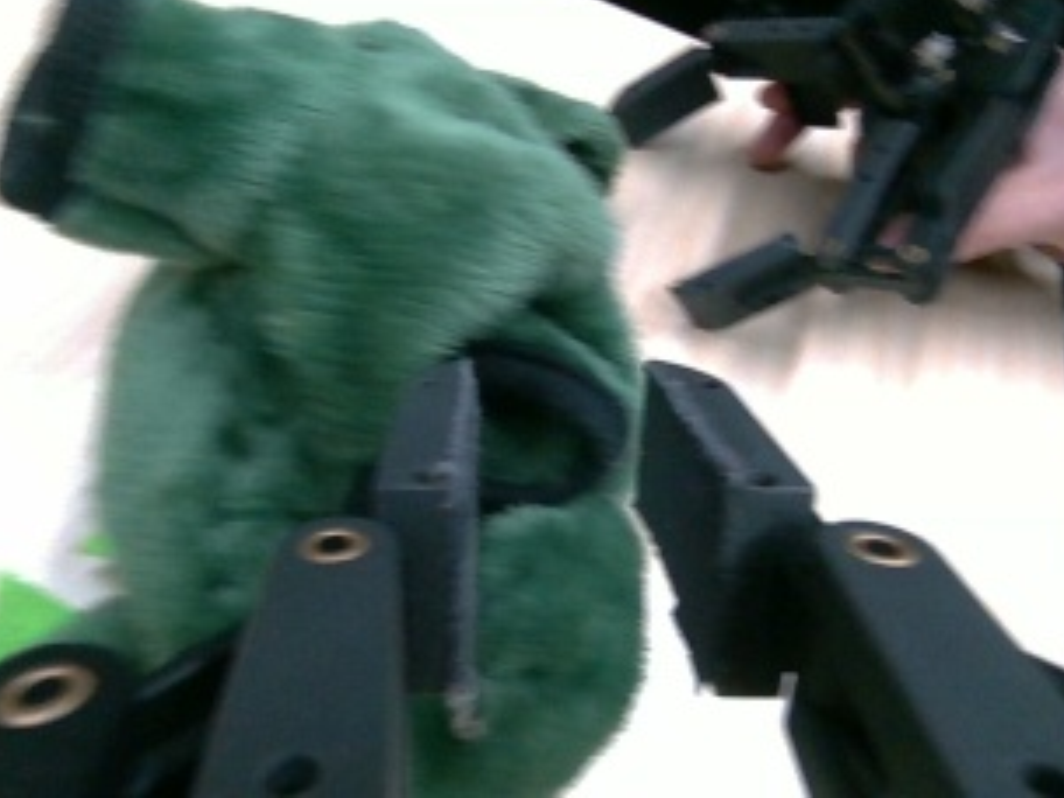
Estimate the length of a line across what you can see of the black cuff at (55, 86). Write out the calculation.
Physical size ~ 1.1 cm
Edge pixels: (29, 77), (92, 99)
Size in pixels = sqrt((92 - 29)**2 + (99 - 77)**2) = 67 px
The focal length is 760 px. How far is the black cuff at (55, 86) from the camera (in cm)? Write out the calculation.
Distance from the camera = focal length * physical size / size in pixels = 760 * 1.1 / 67 = 12.5 cm
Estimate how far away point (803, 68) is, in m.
0.263
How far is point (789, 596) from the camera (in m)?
0.074
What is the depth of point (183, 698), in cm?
6.1
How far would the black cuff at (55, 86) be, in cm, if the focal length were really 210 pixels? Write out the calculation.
Distance from the camera = focal length * physical size / size in pixels = 210 * 1.1 / 67 = 3.4 cm
